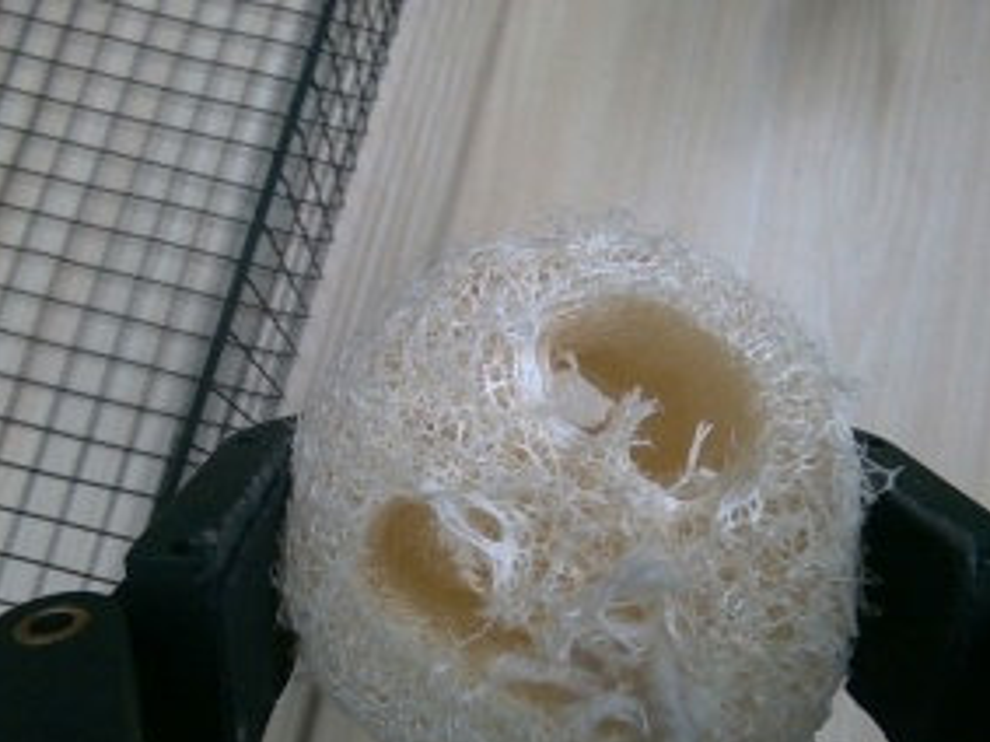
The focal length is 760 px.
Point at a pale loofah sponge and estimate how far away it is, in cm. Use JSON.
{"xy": [578, 509], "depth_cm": 7.3}
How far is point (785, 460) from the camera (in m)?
0.075
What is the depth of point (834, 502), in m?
0.076
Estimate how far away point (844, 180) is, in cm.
26.3
